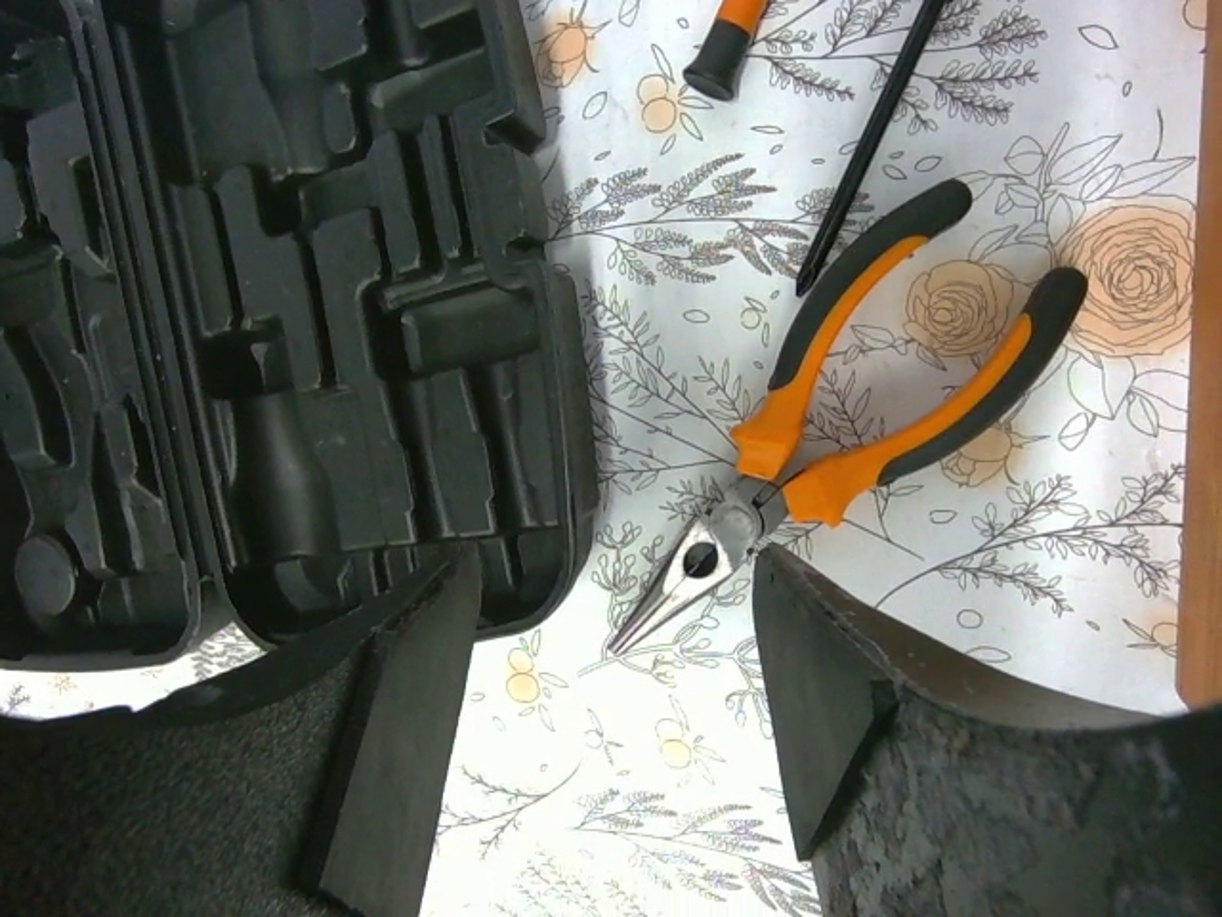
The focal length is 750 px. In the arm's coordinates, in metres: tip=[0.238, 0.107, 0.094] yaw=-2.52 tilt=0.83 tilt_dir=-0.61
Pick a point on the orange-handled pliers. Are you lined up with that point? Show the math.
Orange-handled pliers: at (718, 543)
Spot straight below the gripper: (705, 505)
Error right in the picture ≈ 0.005 m
Error up in the picture ≈ -0.011 m
Picture right, in the arm's axes = (cos(yaw), sin(yaw)) = (cos(-2.52), sin(-2.52)) = (-0.813, -0.582)
Picture up, in the arm's axes = (-sin(yaw), cos(yaw)) = (0.582, -0.813)
Move = error right × picture right + error up × picture up = 0.005 × (-0.813, -0.582) + (-0.011) × (0.582, -0.813) = (-0.010, 0.006) m
Goal = tip + move = (0.238, 0.107) + (-0.010, 0.006) = (0.228, 0.113) m
Distance to move = √((-0.010)² + 0.006²) = 0.012 m
Lined up (within 0.02 m)? 0.012 < 0.02, so yes
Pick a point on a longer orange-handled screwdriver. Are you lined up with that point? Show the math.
Longer orange-handled screwdriver: at (711, 75)
Spot straight below the gripper: (705, 505)
Error right in the picture ≈ 0.001 m
Error up in the picture ≈ 0.120 m
Picture right, in the arm's axes = (cos(yaw), sin(yaw)) = (cos(-2.52), sin(-2.52)) = (-0.813, -0.582)
Picture up, in the arm's axes = (-sin(yaw), cos(yaw)) = (0.582, -0.813)
Move = error right × picture right + error up × picture up = 0.001 × (-0.813, -0.582) + 0.120 × (0.582, -0.813) = (0.069, -0.098) m
Goal = tip + move = (0.238, 0.107) + (0.069, -0.098) = (0.307, 0.009) m
Distance to move = √(0.069² + (-0.098)²) = 0.120 m
Lined up (within 0.02 m)? 0.120 ≥ 0.02, so no
